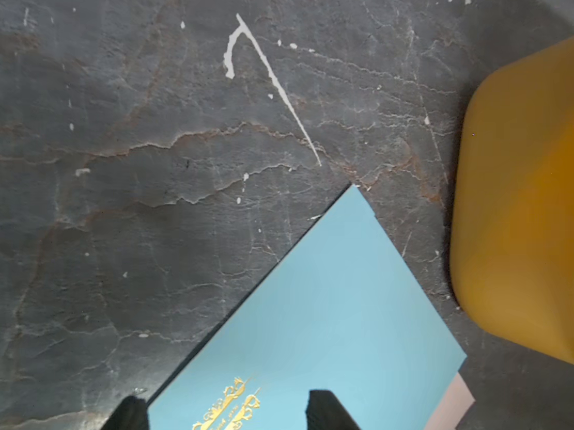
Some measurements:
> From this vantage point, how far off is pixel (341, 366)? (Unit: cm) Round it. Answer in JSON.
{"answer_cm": 17}
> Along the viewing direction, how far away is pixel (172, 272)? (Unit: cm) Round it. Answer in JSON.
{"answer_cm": 13}
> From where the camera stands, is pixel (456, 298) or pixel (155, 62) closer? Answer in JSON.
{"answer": "pixel (155, 62)"}
